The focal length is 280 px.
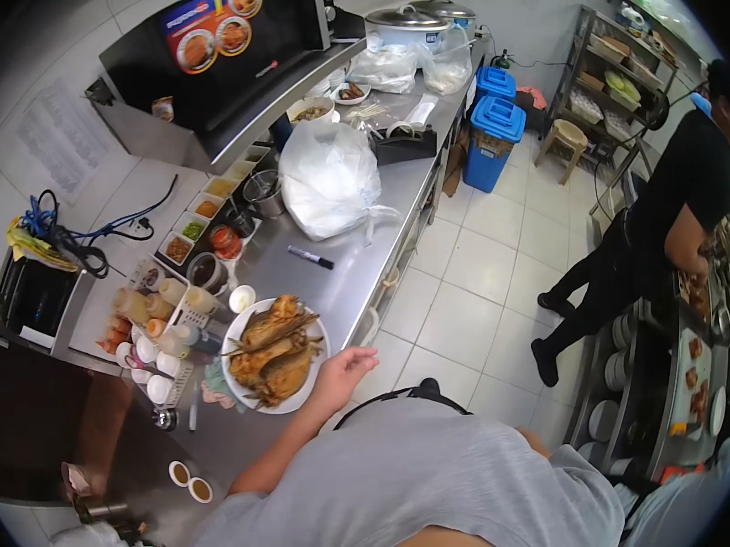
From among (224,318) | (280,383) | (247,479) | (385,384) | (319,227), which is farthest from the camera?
(385,384)

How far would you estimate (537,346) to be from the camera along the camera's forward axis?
1.295 m

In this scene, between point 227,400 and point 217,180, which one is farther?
point 217,180

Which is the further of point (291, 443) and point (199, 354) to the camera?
point (199, 354)

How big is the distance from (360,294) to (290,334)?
191 millimetres

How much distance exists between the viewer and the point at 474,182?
5.785 ft

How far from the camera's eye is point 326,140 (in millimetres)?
768

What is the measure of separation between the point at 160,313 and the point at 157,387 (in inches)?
8.24

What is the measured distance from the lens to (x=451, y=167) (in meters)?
1.853

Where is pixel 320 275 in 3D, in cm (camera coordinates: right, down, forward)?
(-10.7, 0.4, 67.8)

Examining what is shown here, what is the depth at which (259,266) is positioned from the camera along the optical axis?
0.722m

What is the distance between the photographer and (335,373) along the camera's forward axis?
391 mm

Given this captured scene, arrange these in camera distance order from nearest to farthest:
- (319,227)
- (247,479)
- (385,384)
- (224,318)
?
(247,479), (224,318), (319,227), (385,384)

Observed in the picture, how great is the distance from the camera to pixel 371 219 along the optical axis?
69.3 centimetres

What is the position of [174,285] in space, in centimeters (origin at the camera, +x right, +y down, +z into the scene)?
(-41.5, 2.4, 50.9)

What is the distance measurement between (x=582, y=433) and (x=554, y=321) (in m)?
0.684

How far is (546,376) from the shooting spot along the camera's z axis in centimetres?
124.0

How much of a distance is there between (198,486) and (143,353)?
1.213 feet

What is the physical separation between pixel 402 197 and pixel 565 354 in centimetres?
127.4

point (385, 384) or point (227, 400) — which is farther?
point (385, 384)

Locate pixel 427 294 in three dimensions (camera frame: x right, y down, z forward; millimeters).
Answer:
(349, 114, 1544)

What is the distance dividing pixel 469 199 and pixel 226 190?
1550mm

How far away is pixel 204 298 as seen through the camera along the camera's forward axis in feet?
1.780
